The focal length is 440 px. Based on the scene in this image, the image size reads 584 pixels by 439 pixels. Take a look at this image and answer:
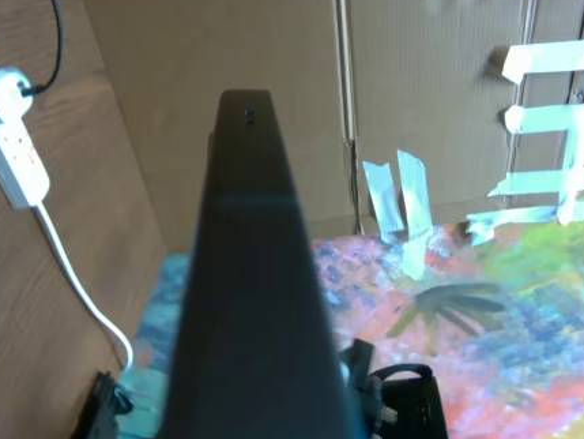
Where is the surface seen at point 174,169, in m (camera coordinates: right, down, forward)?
(-0.247, -0.104, 0.914)

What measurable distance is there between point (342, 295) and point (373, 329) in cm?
14.2

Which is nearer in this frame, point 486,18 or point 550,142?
point 486,18

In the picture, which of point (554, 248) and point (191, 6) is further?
point (554, 248)

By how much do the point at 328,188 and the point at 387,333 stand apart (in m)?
0.451

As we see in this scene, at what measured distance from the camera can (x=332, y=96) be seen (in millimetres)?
847

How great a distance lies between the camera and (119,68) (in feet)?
2.643

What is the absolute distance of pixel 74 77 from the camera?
0.678 metres

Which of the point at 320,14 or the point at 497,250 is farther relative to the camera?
the point at 497,250

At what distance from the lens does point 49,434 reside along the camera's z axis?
0.500 meters

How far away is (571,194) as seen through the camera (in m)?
0.973

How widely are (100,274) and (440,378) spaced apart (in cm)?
98.1

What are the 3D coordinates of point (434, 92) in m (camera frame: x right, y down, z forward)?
(0.260, -0.234, 0.851)

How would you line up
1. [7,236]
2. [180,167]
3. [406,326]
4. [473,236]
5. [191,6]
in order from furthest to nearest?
[406,326] > [473,236] > [180,167] > [191,6] > [7,236]

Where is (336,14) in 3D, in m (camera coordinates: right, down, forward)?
(0.075, -0.351, 0.777)

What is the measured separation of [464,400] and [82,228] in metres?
1.159

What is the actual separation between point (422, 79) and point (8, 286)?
29.33 inches

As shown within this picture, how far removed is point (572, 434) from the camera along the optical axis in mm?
1387

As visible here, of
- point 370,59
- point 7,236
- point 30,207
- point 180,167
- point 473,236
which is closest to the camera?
point 7,236

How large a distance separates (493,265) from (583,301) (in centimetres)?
26.3

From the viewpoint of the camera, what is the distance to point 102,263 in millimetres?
693

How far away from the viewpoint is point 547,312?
1139 millimetres

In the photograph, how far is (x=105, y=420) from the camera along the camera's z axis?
0.588 meters
